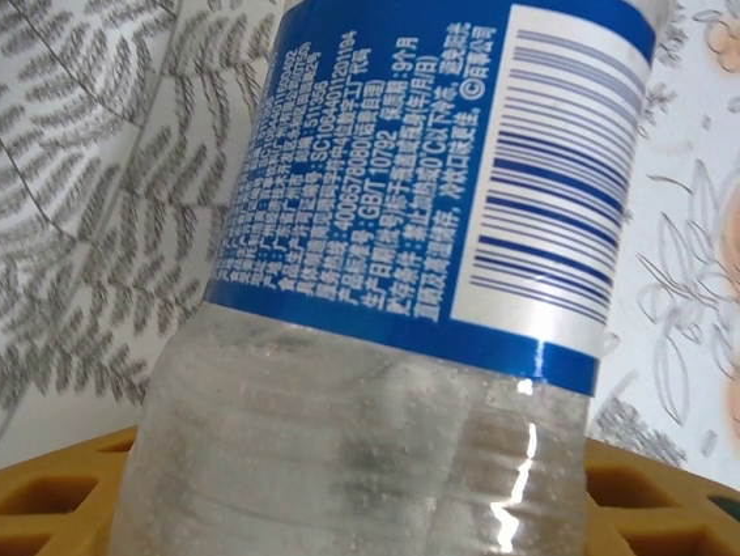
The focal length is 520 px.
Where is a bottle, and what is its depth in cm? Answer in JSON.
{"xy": [369, 400], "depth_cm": 5.1}
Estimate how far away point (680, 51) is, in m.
0.127
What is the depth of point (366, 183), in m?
0.056
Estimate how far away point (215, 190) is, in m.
0.105
